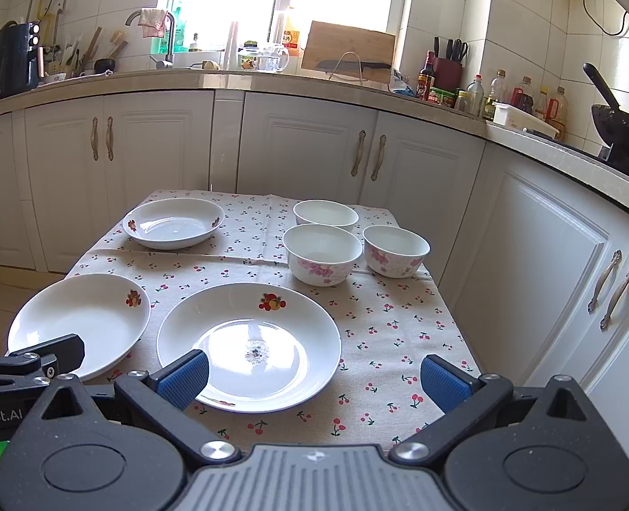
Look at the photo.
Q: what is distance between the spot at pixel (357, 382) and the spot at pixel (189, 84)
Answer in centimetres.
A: 85.1 centimetres or so.
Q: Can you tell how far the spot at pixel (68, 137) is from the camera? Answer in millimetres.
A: Maybe 825 millimetres.
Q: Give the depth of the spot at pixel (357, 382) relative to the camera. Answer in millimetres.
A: About 316 millimetres from the camera.
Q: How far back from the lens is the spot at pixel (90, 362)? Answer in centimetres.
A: About 27.4 centimetres.
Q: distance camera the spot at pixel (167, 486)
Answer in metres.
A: Depth: 0.040 metres.
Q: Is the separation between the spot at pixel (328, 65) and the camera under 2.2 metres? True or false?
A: true
